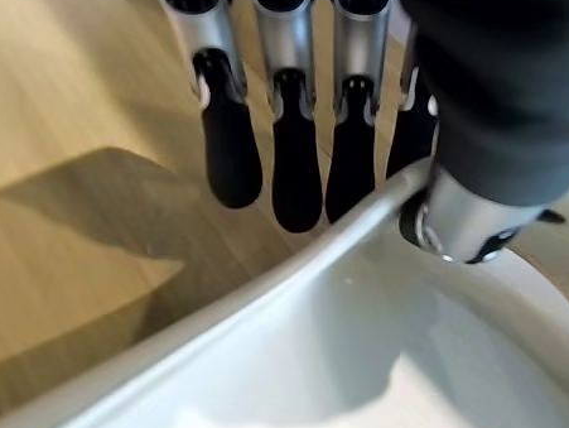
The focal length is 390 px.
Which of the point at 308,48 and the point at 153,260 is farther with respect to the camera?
the point at 153,260

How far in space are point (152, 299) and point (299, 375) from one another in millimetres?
85

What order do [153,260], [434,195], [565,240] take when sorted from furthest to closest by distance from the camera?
[153,260] > [565,240] > [434,195]

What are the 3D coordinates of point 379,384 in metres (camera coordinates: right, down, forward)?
(0.039, 0.071, 0.158)

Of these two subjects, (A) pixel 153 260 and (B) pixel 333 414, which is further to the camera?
(A) pixel 153 260

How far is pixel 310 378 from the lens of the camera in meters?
0.15

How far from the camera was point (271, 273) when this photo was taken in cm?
14.6

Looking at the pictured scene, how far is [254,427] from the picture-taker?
0.453ft

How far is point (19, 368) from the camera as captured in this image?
0.17 m

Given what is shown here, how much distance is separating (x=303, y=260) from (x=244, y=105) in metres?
0.06

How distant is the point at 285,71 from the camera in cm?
14.7

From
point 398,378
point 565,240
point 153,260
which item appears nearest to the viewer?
point 565,240

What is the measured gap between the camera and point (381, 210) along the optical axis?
0.354ft

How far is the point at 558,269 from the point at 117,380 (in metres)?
0.16

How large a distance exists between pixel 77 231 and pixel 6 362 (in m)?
0.07

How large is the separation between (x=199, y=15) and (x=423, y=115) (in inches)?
3.09

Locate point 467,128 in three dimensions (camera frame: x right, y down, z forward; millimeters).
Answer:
(31, -14, 64)

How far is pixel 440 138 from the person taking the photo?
2.89 inches

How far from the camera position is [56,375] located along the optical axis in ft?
0.56

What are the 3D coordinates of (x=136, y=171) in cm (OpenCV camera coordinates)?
(-8.2, -2.4, 23.5)

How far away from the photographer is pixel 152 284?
7.89 inches

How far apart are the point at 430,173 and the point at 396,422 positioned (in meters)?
0.11
